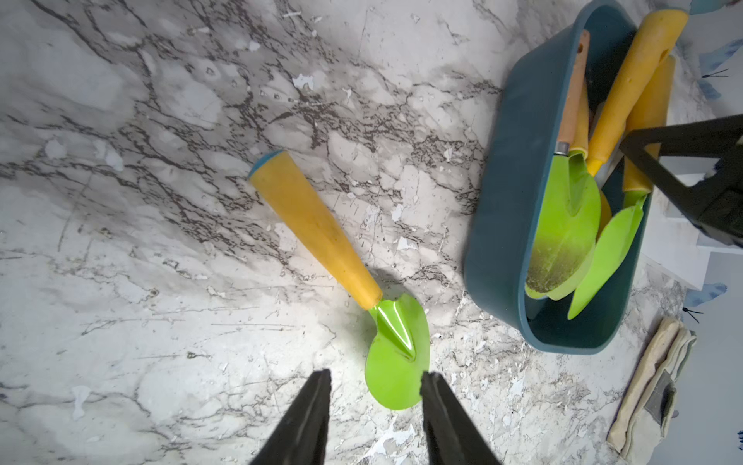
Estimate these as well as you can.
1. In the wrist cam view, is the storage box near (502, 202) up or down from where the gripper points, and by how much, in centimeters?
2.0 cm up
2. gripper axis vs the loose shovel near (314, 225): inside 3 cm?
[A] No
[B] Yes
[A] No
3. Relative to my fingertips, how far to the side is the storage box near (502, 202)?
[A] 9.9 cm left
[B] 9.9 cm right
[B] 9.9 cm right
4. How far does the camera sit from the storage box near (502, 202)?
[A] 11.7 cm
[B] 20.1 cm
[B] 20.1 cm
